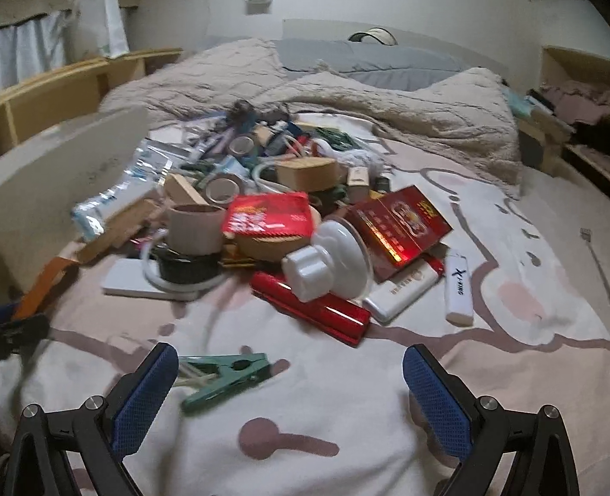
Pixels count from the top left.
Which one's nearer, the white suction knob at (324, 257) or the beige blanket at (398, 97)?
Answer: white suction knob
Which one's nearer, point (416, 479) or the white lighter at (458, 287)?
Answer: point (416, 479)
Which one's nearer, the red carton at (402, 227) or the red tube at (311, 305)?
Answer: red tube
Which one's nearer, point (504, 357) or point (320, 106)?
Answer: point (504, 357)
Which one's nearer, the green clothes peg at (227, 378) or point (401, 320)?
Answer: green clothes peg at (227, 378)
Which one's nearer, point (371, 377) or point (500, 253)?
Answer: point (371, 377)
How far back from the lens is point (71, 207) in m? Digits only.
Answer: 0.218
